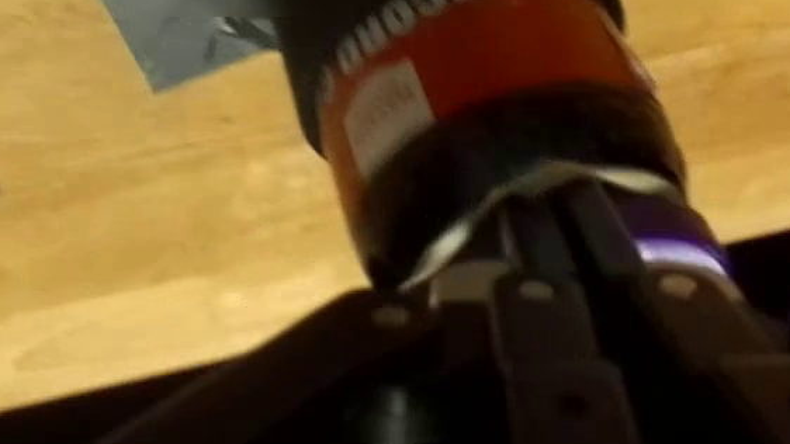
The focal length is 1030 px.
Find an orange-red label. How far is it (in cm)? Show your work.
Pixel: (494, 33)
Endpoints: (320, 132), (599, 7)
Apparent span = sqrt((599 - 320)^2 + (132 - 7)^2) = 306 px
Real span ≈ 6.3 cm
Depth = focal length * real span / apparent span = 1030 * 6.3 / 306 = 21.2 cm
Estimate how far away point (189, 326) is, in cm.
43.4
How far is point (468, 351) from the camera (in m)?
0.106
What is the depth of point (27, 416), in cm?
49.4
